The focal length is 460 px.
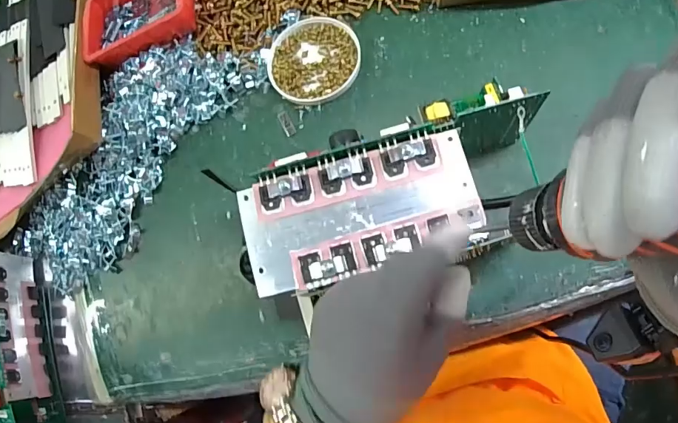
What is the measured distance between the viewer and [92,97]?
1.514 ft

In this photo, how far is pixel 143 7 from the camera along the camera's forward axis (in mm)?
498

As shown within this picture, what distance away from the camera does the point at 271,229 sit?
328mm

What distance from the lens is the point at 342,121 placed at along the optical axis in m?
0.46

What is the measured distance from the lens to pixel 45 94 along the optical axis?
0.49m

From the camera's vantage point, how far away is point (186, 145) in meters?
0.48

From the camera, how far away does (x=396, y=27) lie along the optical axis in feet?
1.51

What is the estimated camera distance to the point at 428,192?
31.3cm

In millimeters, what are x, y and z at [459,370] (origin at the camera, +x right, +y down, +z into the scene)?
(123, 173, 457)

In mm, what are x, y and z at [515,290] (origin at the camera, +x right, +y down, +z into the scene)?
(164, 77, 404)

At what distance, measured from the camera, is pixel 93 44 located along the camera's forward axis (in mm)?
470

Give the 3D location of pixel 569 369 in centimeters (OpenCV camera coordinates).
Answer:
(24.8, 18.2, 43.9)
